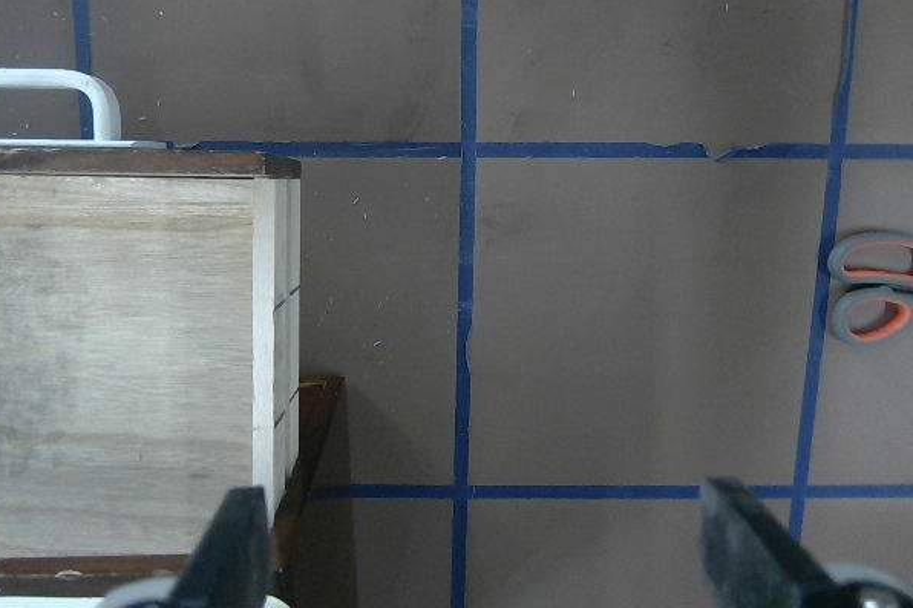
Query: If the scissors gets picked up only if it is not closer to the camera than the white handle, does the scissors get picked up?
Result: yes
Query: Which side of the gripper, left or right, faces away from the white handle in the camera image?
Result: right
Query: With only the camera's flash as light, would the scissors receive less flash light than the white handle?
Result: yes
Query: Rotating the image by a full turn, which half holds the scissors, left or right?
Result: right
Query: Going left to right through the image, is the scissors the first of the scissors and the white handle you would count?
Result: no
